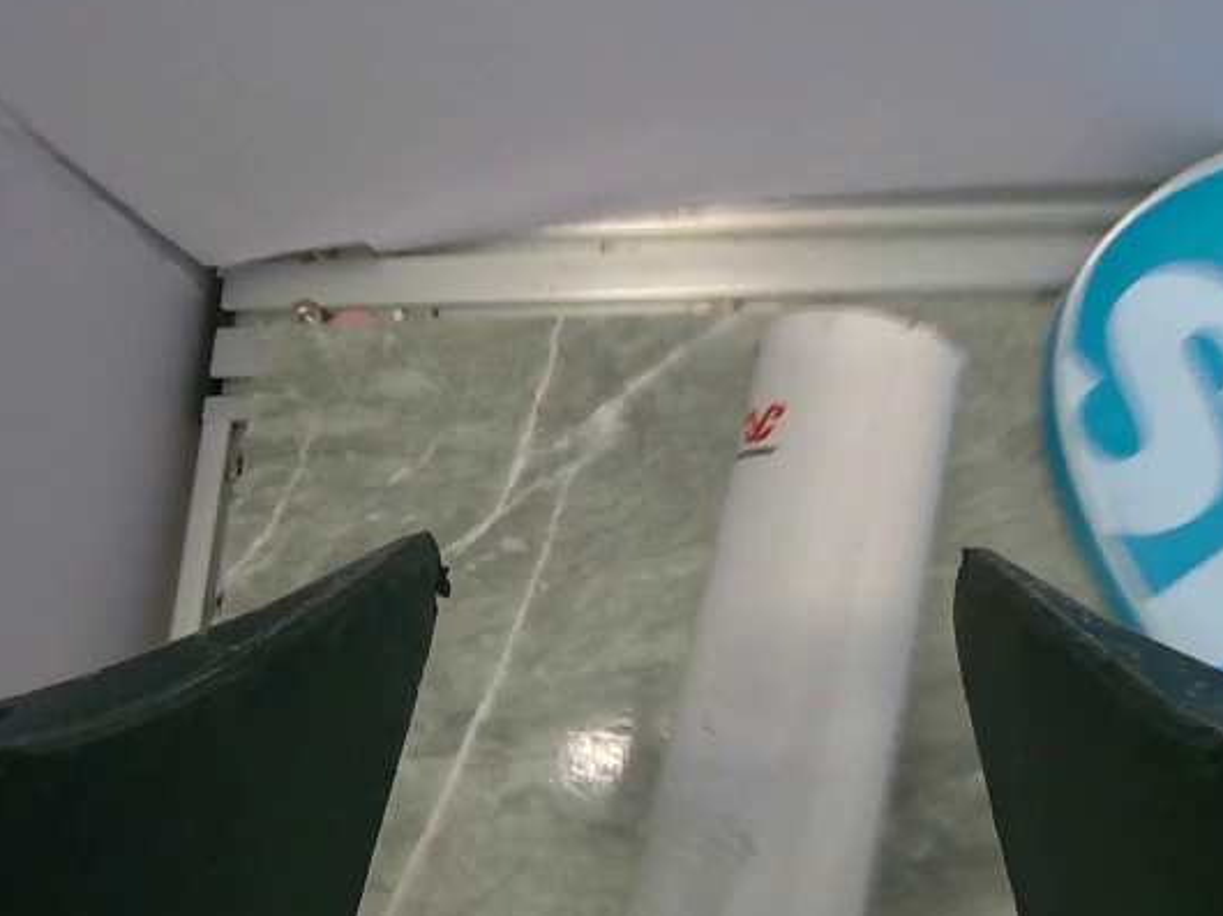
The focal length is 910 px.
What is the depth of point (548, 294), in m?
0.350
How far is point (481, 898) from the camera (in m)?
0.285
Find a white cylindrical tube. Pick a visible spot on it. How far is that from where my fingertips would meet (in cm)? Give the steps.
Where the fingertips would meet: pixel (694, 563), depth ~ 14.9 cm
White cylindrical tube: pixel (771, 790), depth ~ 23.5 cm
Ahead = object depth - fingertip depth = 23.5 - 14.9 = 8.6 cm
Right of the fingertips ~ 1.7 cm
Down from the fingertips ~ 6.9 cm
Straight-line distance = sqrt(ahead**2 + right**2 + down**2) = sqrt(8.6**2 + 1.7**2 + 6.9**2) = 11.2 cm
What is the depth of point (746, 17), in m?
0.261
